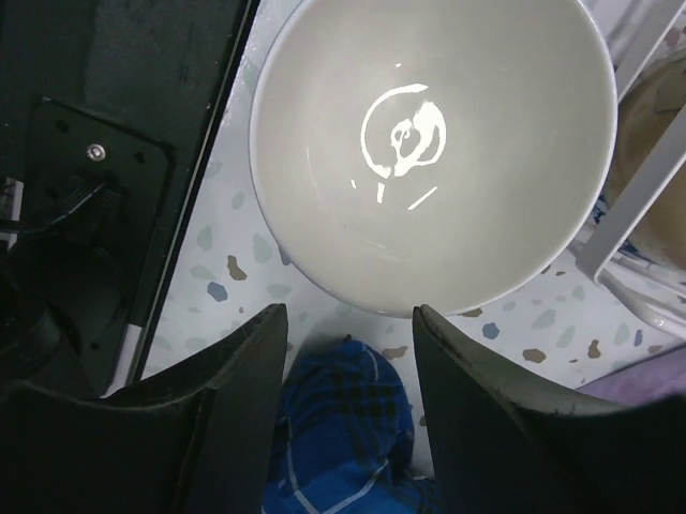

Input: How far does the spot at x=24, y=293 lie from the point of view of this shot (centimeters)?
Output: 16.8 cm
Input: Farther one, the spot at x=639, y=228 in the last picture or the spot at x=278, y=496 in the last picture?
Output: the spot at x=278, y=496 in the last picture
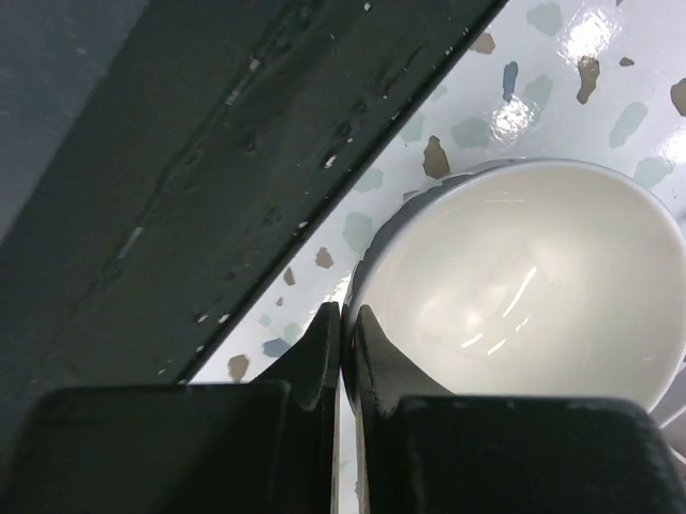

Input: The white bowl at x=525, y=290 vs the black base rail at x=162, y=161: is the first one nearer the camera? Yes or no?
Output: yes
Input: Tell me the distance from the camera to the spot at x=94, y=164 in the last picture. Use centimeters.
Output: 19.5 cm
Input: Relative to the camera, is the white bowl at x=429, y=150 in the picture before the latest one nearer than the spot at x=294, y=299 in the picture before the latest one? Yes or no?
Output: yes
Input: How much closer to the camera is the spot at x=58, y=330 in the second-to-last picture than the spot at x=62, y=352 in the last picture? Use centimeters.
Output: 4.3 cm
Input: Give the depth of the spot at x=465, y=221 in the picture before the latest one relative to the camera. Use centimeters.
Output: 17.9 cm
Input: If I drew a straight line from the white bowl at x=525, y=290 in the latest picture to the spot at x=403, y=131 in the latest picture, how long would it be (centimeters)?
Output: 8.8 cm
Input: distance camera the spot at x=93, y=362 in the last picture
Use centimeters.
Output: 23.0 cm
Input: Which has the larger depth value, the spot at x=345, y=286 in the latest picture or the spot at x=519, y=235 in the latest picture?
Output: the spot at x=345, y=286 in the latest picture
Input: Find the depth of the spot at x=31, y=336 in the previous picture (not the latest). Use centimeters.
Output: 15.5 cm
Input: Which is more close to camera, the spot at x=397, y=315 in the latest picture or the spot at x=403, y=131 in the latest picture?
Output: the spot at x=397, y=315 in the latest picture
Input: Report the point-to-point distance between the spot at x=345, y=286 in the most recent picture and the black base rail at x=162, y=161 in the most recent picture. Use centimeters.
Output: 10.6 cm
